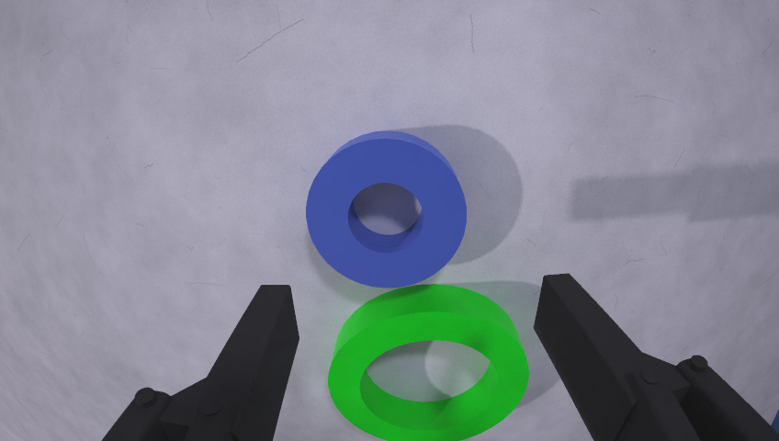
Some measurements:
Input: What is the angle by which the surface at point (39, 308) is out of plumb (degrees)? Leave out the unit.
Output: 90
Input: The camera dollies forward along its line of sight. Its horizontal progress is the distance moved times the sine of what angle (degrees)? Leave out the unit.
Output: 23
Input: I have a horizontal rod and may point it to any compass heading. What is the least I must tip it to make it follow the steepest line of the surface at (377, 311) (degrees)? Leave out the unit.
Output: 90
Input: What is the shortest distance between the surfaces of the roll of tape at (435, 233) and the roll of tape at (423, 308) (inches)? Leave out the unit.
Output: 0.5
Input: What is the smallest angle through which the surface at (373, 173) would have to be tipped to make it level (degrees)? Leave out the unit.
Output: 0
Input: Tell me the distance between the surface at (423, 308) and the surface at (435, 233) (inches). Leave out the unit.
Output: 1.5
